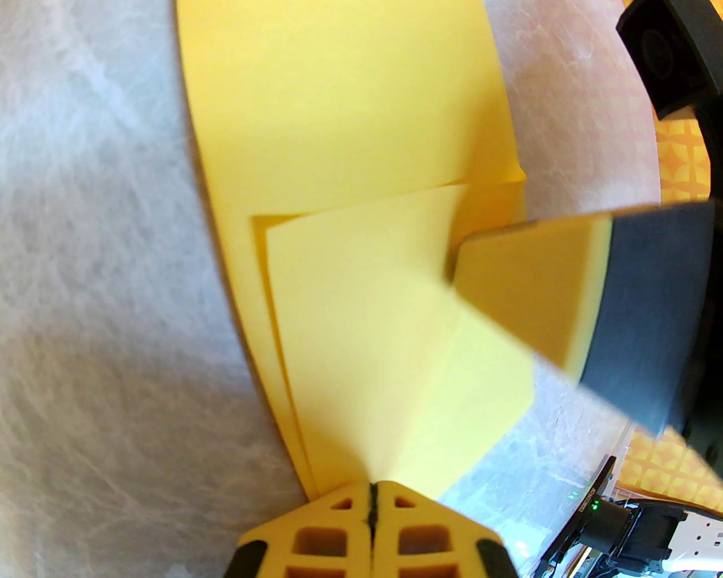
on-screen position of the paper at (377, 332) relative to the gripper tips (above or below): above
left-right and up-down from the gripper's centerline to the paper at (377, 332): right by 0.9 centimeters / up by 4.0 centimeters
